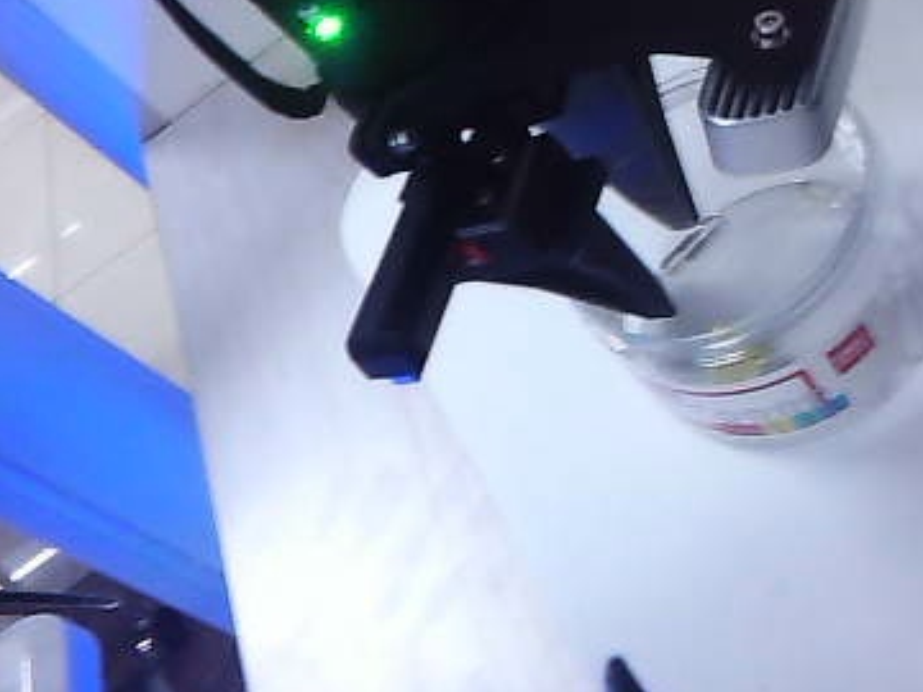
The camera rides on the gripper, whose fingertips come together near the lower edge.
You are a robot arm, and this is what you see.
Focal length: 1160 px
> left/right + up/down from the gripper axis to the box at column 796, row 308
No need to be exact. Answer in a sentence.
Move 8 cm to the right and 10 cm down.
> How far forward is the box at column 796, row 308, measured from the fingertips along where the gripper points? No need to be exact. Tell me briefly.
Roughly 19 cm.
